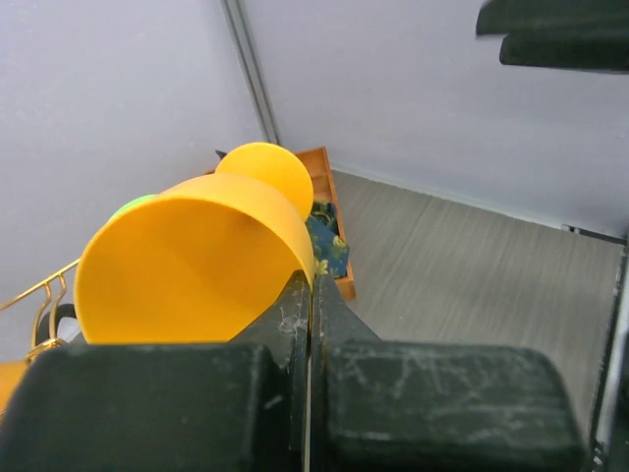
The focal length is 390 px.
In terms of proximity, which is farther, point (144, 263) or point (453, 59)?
point (453, 59)

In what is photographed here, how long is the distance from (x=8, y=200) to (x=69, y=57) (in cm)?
21.8

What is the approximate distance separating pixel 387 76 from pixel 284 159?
1.544 feet

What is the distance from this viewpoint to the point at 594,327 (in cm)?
49.2

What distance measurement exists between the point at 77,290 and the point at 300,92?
0.73 meters

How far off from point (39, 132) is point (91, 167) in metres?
0.09

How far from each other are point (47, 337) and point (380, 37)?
23.56 inches

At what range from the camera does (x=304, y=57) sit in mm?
721

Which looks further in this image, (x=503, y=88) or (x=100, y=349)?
(x=503, y=88)

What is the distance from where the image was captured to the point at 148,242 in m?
0.15

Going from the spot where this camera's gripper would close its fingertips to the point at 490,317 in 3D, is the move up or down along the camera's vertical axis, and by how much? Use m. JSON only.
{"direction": "down", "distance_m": 0.093}

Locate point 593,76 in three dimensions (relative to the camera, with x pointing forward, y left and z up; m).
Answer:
(0.492, -0.360, 0.209)

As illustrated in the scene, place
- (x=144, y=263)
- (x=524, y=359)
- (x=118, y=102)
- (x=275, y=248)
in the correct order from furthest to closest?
(x=118, y=102), (x=275, y=248), (x=144, y=263), (x=524, y=359)

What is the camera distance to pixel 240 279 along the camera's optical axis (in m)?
0.18

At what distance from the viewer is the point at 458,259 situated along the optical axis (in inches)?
23.75

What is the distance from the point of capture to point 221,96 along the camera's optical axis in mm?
783

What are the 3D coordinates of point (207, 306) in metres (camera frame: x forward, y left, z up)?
(0.172, 0.048, -0.031)

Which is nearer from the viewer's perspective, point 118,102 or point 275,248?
point 275,248

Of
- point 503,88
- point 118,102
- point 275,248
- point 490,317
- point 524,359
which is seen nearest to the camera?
point 524,359

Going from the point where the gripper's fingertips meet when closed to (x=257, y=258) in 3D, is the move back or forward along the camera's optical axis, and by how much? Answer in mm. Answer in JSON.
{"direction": "forward", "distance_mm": 32}

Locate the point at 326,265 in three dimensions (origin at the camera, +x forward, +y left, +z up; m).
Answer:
(0.595, -0.019, -0.042)

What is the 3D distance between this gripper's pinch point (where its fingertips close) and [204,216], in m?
0.06

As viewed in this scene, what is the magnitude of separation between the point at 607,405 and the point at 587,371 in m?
0.04

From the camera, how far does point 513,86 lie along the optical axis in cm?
55.4

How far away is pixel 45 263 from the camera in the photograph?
593 mm

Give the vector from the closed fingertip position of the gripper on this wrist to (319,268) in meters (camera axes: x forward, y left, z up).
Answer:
(0.448, -0.010, -0.031)

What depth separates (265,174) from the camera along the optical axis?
0.27 m
